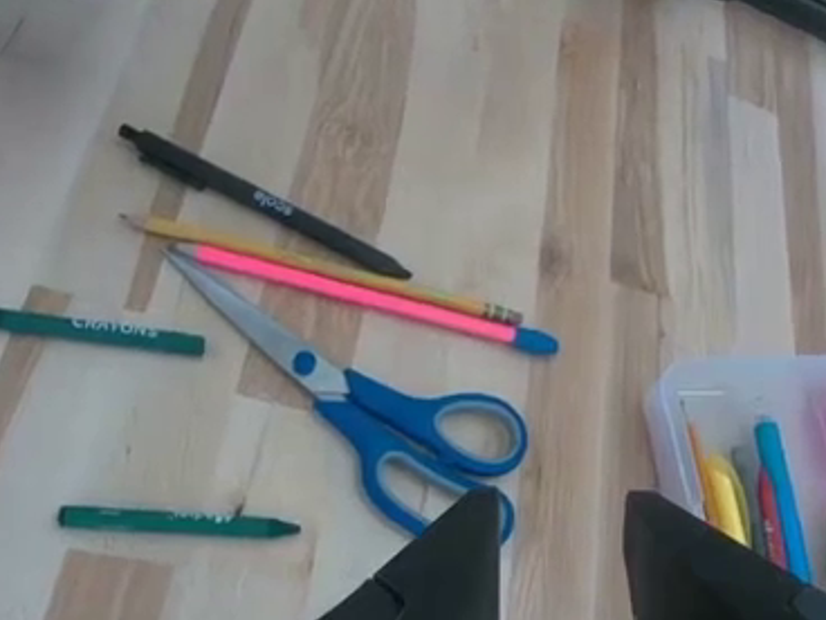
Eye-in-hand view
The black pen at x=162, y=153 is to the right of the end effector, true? no
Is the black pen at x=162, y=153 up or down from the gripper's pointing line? up
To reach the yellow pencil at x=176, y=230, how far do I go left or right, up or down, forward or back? left 15.2 centimeters, then up 0.9 centimeters, then forward 23.0 centimeters
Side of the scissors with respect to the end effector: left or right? left
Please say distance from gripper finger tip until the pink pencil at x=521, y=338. roughly 26.3 centimeters
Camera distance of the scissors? roughly 32.5 centimeters
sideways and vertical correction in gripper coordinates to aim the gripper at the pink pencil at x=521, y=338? right 0.2 centimeters, then down 4.9 centimeters
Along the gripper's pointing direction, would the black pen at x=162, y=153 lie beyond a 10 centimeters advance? yes
